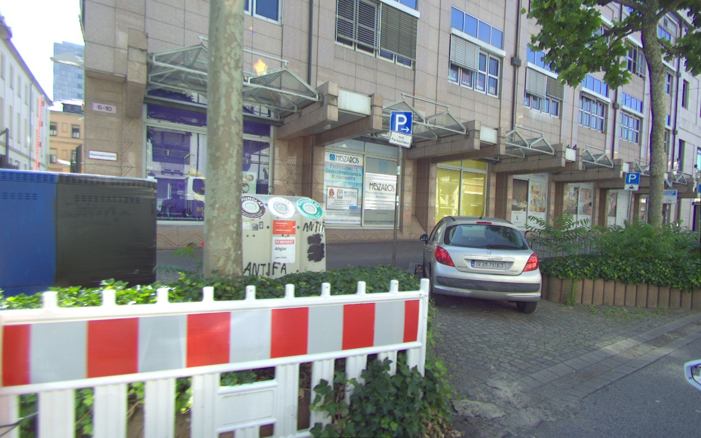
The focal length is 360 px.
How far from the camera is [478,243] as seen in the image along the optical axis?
553cm

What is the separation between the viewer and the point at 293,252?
5.84 meters

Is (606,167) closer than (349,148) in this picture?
No

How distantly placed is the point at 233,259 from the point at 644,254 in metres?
7.45

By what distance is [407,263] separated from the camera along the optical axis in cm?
913

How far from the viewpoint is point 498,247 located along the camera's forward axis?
5547 millimetres

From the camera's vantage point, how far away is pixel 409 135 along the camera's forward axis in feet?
22.1

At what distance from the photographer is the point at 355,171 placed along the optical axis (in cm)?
1332

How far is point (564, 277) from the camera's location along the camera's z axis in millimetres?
6604

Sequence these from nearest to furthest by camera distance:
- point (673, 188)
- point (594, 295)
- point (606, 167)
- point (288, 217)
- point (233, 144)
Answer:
point (233, 144), point (288, 217), point (594, 295), point (606, 167), point (673, 188)

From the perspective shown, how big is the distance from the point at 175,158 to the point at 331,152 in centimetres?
498

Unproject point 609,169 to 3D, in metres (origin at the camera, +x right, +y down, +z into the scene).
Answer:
(12.66, -2.45, 17.75)

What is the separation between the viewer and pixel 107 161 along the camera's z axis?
9108 mm

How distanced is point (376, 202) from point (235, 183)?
11313 millimetres

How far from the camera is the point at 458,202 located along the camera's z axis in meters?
16.5

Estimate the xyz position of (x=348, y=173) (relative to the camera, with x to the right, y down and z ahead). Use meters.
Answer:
(-0.17, -1.70, 13.18)

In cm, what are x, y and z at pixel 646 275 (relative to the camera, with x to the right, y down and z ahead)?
(515, 90, 631)

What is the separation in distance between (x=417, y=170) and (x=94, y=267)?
12853mm

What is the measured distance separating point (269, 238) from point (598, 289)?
598 centimetres

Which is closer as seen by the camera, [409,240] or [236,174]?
[236,174]

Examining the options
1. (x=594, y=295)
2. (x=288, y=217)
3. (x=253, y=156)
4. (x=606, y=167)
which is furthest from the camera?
(x=606, y=167)

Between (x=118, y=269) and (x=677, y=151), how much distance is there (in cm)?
4246

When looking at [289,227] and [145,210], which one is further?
[289,227]
